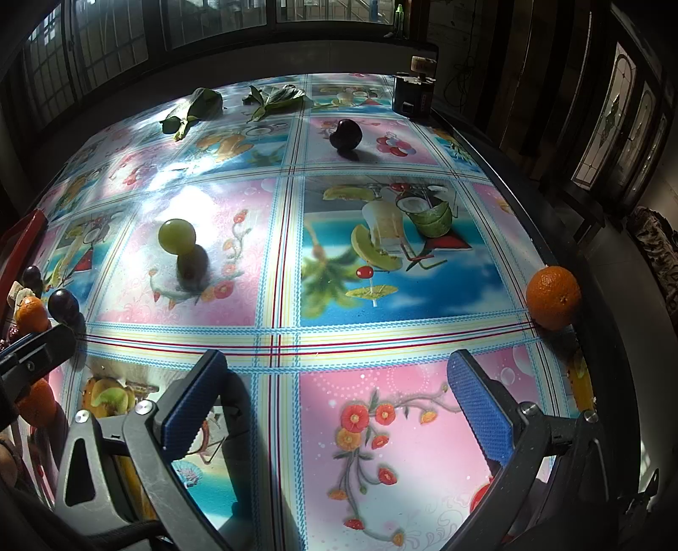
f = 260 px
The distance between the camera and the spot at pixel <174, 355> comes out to 109 millimetres.
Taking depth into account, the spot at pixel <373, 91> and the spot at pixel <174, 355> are 441 millimetres apart.
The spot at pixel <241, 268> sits 141 millimetres from the camera.
